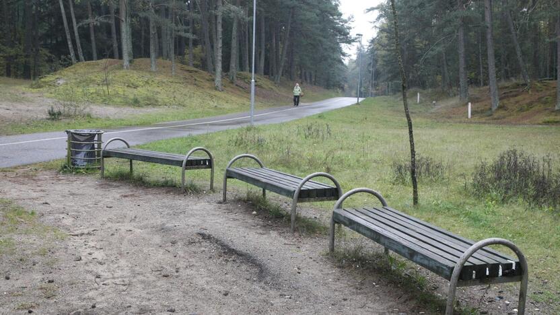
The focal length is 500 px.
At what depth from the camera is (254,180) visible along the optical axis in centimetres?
756

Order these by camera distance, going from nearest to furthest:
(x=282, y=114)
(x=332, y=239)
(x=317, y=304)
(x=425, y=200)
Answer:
1. (x=317, y=304)
2. (x=332, y=239)
3. (x=425, y=200)
4. (x=282, y=114)

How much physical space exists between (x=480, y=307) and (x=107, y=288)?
332 centimetres

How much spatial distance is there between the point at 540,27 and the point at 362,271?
44986 mm

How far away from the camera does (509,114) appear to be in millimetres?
29781

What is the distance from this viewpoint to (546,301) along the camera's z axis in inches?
181

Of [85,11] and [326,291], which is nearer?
[326,291]

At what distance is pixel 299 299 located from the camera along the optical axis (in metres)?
4.44

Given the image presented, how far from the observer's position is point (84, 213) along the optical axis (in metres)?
7.16

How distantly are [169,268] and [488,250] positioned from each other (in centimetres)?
302

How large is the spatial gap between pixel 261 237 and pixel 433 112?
3584 cm

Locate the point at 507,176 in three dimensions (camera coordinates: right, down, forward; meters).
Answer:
(4.41, 0.37, 9.66)

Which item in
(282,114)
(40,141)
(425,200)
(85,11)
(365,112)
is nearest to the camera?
(425,200)

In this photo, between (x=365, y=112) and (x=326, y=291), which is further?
(x=365, y=112)

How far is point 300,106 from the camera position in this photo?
42.9 metres

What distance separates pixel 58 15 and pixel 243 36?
2076 cm

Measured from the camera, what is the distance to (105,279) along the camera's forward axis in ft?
15.5

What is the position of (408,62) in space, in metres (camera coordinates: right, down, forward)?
(16.96, -12.60, 66.06)

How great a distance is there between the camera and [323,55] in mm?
75562

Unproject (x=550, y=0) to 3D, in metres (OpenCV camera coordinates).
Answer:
(14.84, -8.63, 27.42)

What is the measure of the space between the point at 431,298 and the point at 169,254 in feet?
9.08

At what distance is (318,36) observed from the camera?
60219 millimetres

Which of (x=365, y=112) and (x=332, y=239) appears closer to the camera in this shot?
(x=332, y=239)
